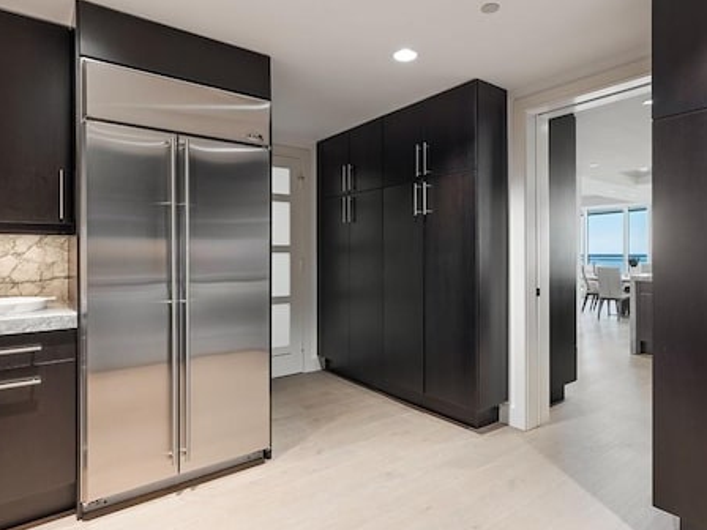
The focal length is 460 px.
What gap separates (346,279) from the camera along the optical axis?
4.50 m

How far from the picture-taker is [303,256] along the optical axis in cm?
503

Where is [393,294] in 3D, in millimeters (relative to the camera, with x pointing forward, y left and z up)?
(3869, -348, -246)

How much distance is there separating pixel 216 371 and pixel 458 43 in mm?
2277

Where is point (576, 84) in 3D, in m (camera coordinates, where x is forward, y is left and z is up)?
(2.89, -1.44, 1.16)

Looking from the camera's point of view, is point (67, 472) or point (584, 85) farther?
point (584, 85)

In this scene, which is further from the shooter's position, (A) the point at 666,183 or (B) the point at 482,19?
(B) the point at 482,19

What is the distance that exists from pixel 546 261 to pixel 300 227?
2.60m

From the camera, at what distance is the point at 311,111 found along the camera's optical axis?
12.9ft

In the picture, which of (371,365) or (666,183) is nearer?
(666,183)

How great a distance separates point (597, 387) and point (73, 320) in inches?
168

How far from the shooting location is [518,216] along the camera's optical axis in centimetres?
325

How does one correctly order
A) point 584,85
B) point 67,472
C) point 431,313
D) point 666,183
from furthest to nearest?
1. point 431,313
2. point 584,85
3. point 67,472
4. point 666,183

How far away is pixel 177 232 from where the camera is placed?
98.2 inches

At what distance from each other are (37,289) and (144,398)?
3.18 ft

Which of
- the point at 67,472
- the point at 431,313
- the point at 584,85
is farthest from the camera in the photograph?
the point at 431,313

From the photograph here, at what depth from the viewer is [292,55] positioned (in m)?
2.83

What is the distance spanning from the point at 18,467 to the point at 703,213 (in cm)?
311

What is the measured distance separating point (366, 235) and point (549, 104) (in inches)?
72.1

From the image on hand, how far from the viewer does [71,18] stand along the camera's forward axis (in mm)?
2435

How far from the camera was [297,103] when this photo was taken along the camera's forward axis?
3740 mm

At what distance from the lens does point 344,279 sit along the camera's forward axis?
4525 millimetres

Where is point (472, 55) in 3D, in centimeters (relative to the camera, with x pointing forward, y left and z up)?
(275, -72, 125)
